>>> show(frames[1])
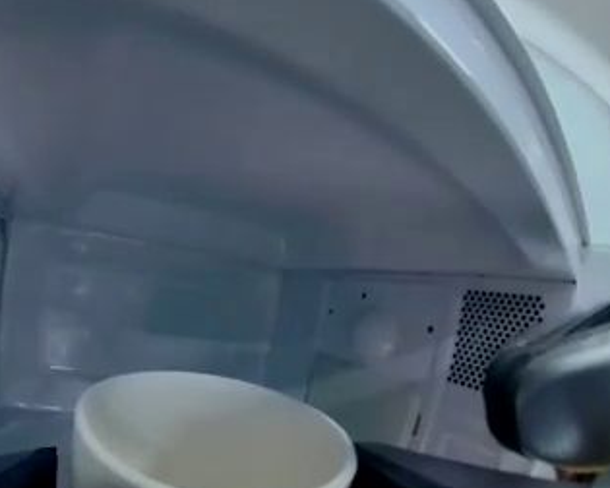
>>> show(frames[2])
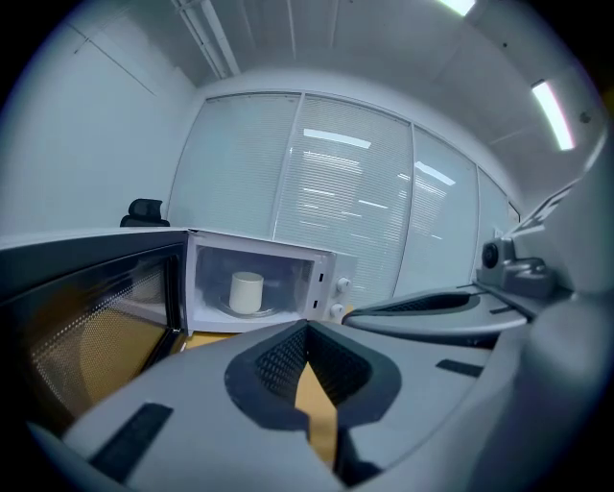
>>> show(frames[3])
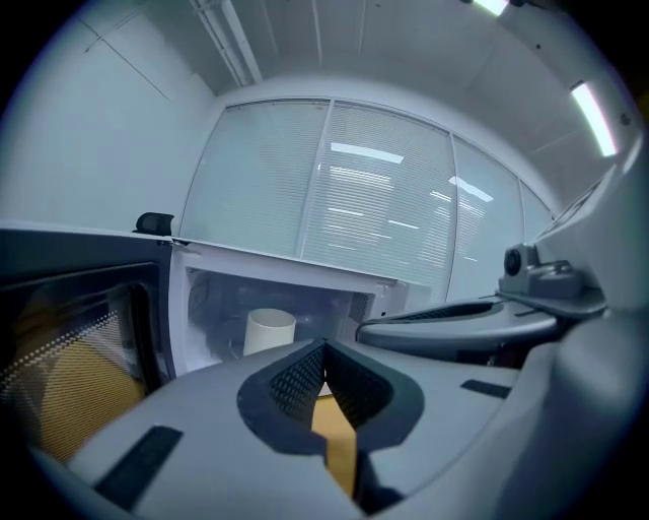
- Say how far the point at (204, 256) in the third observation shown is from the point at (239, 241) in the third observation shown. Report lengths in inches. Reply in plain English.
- The estimated distance from the point at (239, 241) in the third observation shown to the point at (204, 256) in the third observation shown is 41.0 inches.
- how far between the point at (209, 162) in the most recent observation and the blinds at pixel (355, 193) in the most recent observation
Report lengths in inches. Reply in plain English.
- The direct distance between the point at (209, 162) in the most recent observation and the blinds at pixel (355, 193) in the most recent observation works out to 53.5 inches.
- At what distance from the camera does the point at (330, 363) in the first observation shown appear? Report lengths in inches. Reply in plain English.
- From where the picture was taken, the point at (330, 363) in the first observation shown is about 10.0 inches away.
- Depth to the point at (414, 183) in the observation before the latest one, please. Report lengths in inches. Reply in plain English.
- The point at (414, 183) in the observation before the latest one sits 43.3 inches from the camera.
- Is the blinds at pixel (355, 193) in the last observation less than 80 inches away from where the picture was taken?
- yes
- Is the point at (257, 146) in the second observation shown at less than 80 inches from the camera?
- yes
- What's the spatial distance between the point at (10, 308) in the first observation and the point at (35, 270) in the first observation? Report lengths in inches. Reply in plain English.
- The point at (10, 308) in the first observation and the point at (35, 270) in the first observation sit about 1.7 inches from each other.
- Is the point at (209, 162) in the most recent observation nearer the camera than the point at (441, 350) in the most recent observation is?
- no
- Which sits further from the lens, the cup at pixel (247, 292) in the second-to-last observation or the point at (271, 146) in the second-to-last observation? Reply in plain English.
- Looking at the point at (271, 146) in the second-to-last observation and the cup at pixel (247, 292) in the second-to-last observation, the one further back is the point at (271, 146) in the second-to-last observation.
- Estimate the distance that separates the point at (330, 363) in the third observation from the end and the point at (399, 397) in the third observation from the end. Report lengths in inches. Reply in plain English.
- The estimated distance from the point at (399, 397) in the third observation from the end to the point at (330, 363) in the third observation from the end is 2.9 inches.
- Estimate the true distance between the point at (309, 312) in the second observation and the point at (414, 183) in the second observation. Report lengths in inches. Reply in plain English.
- The distance separating the point at (309, 312) in the second observation and the point at (414, 183) in the second observation is roughly 56.9 inches.
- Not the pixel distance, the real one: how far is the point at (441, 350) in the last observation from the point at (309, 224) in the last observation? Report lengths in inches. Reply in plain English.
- From the point at (441, 350) in the last observation to the point at (309, 224) in the last observation it is 40.3 inches.
